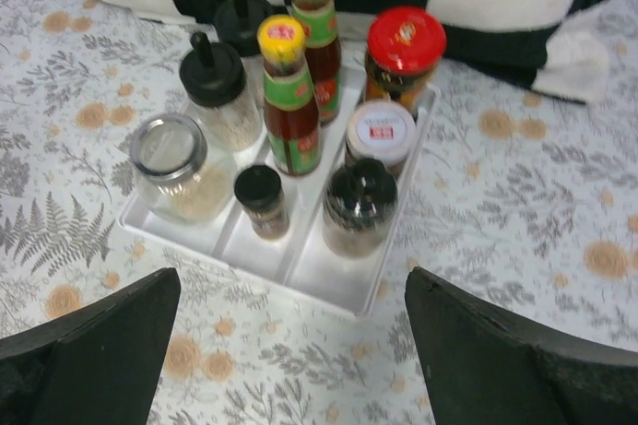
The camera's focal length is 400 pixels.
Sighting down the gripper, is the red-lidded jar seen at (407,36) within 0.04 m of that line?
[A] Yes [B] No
B

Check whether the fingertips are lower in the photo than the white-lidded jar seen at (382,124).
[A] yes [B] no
A

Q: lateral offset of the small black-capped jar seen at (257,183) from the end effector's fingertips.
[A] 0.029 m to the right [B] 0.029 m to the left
B

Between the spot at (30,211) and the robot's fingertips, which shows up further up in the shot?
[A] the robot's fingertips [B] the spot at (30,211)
B

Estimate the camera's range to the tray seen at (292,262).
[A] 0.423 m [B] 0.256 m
A

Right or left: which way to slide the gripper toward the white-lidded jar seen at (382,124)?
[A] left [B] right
B

